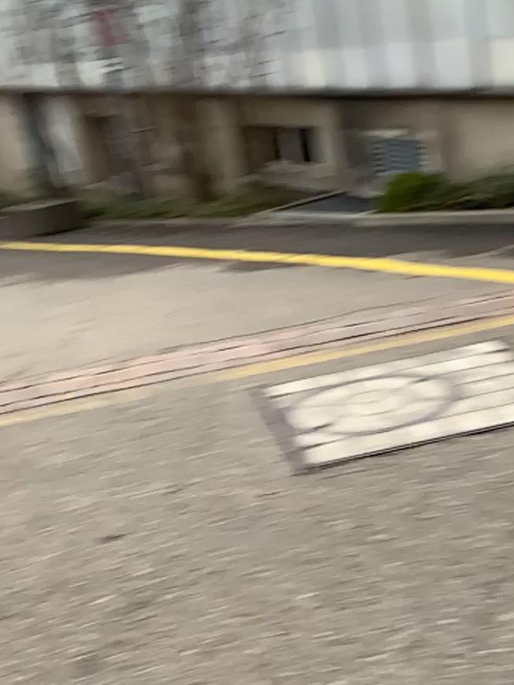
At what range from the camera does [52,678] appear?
3.20m

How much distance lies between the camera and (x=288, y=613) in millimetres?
3313

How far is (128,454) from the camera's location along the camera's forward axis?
4.78 meters

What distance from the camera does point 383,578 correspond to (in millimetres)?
3417

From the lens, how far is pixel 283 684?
296 cm

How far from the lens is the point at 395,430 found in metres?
4.52

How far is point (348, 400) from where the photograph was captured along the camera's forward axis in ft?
16.3

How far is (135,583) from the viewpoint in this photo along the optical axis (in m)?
3.66
